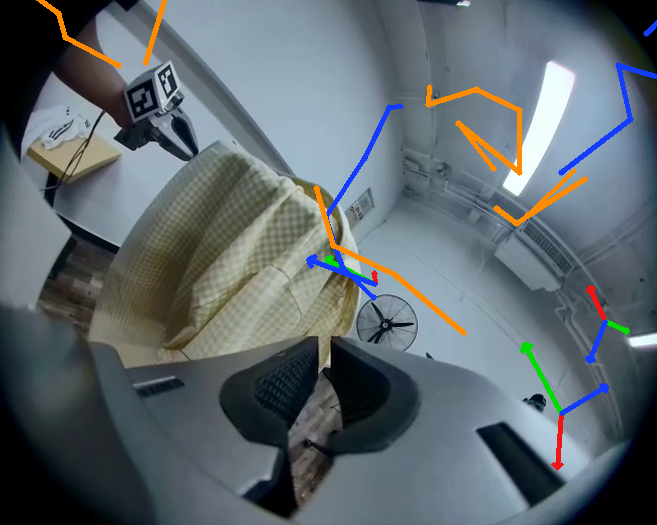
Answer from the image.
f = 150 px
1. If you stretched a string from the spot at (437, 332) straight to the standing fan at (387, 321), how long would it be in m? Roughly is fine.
0.8 m
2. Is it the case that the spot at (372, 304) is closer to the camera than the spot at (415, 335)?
nope
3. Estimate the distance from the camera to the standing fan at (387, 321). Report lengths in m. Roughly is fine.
2.0 m
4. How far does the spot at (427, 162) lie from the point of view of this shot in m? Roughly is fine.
1.8 m
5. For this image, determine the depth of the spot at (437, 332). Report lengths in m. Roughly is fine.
1.9 m
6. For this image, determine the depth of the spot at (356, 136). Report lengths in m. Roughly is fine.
1.4 m
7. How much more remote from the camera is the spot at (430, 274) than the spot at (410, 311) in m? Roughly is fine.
0.3 m
